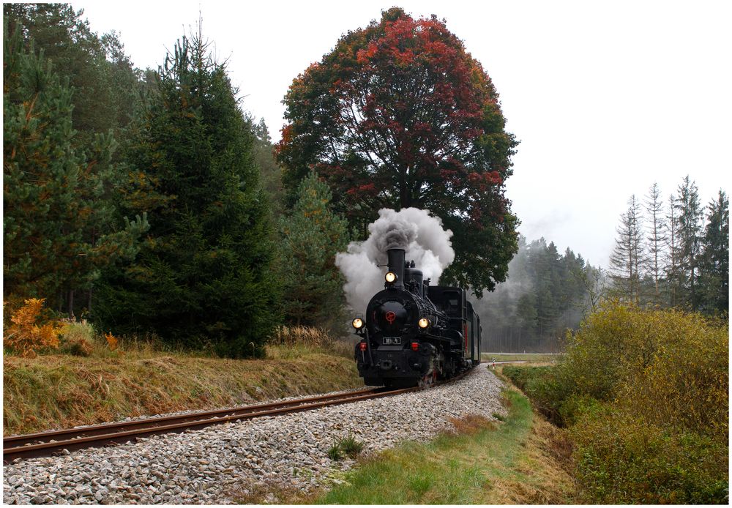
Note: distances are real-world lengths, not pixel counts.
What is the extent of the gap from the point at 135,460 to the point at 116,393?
4.54m

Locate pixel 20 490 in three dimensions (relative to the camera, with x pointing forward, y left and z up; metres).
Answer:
(5.41, 3.18, -2.17)

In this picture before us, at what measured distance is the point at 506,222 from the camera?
28.2 m

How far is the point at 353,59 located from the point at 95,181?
16.4 meters

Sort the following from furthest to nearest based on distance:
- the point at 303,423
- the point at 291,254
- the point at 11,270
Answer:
the point at 291,254 → the point at 11,270 → the point at 303,423

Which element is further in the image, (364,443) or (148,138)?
(148,138)

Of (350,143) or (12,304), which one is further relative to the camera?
(350,143)

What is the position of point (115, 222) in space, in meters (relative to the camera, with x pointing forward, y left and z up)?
(14.73, 6.28, 0.80)

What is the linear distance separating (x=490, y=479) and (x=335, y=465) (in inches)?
84.8

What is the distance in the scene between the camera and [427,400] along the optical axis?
1338 centimetres

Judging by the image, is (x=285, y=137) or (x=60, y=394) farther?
(x=285, y=137)

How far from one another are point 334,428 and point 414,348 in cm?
645

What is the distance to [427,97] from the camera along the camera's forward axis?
83.9ft

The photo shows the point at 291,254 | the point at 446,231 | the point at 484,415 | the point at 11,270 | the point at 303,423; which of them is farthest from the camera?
the point at 446,231

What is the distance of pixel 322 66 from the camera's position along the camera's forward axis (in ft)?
90.9

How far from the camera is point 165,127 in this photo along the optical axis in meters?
15.1

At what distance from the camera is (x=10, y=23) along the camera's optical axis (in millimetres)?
22172

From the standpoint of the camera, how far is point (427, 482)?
7316 mm

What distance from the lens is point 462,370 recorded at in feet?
75.9

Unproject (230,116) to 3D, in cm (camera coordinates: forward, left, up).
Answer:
(1639, 378, 385)

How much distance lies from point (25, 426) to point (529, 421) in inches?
447

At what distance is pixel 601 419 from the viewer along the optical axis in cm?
1191

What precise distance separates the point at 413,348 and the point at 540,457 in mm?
5155
